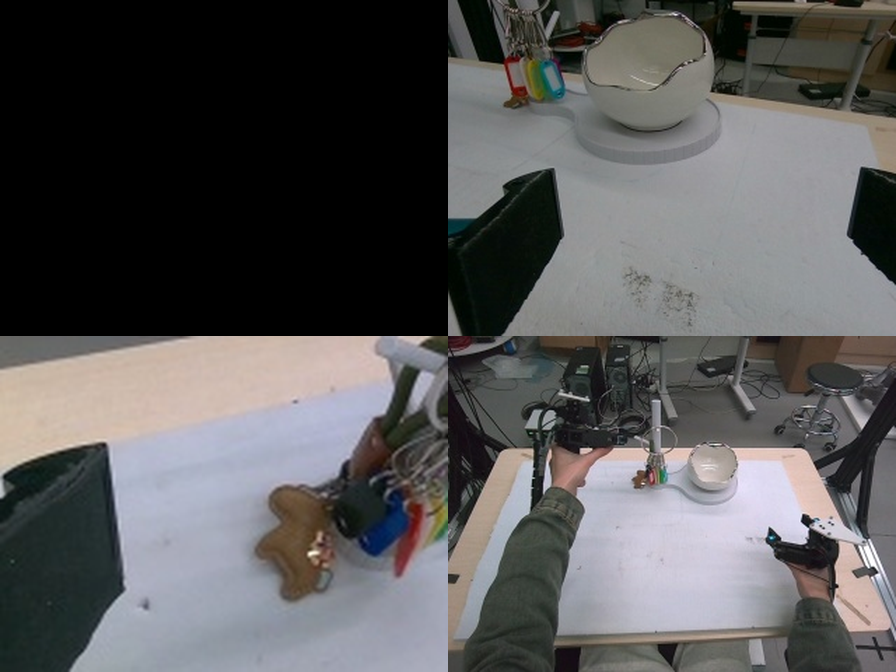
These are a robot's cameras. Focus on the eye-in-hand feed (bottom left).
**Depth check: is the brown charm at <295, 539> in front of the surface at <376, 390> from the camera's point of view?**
yes

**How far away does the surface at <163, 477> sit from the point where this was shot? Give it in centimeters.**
33.8 cm

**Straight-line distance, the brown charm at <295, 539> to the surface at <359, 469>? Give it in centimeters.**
5.7 cm

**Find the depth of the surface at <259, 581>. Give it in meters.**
0.314 m

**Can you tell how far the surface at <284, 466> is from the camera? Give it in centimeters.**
34.8 cm

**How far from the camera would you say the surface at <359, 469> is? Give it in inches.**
10.8 in

